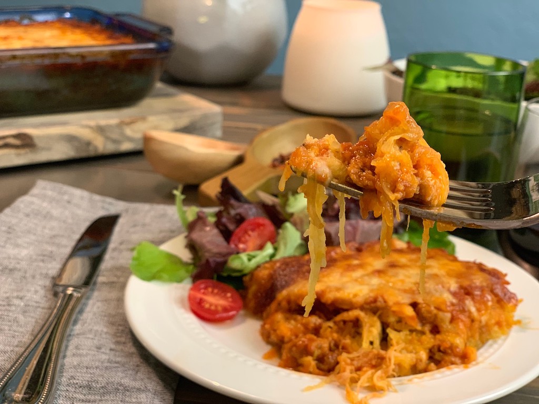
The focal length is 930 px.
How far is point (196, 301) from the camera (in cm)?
53.0
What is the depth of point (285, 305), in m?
0.515
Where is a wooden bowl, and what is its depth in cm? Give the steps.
Pixel: (269, 151)
Edge pixels: (198, 202), (336, 120)
Size in the image = √((336 - 198)² + (202 - 120)²) = 161 px
Real size ≈ 12.6 cm
Depth = focal length × real size / size in the image = 930 × 12.6 / 161 = 72.8 cm
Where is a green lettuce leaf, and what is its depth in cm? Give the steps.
Pixel: (267, 253)
Edge pixels: (221, 273), (300, 236)
Size in the image = √((300 - 221)² + (273 - 236)²) = 87 px
Real size ≈ 5.5 cm
Depth = focal length × real size / size in the image = 930 × 5.5 / 87 = 58.8 cm
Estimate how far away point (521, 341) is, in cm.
49.6
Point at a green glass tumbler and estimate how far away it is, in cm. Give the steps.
Pixel: (467, 110)
Edge pixels: (433, 52), (507, 179)
Size in the image = √((507 - 433)² + (179 - 52)²) = 147 px
Real size ≈ 9.8 cm
Depth = focal length × real size / size in the image = 930 × 9.8 / 147 = 62.0 cm
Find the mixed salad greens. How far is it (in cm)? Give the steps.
Pixel: (253, 234)
Edge pixels: (135, 251), (445, 232)
Size in the image = √((445 - 135)² + (251 - 232)²) = 311 px
Real size ≈ 19.7 cm
Depth = focal length × real size / size in the image = 930 × 19.7 / 311 = 58.9 cm
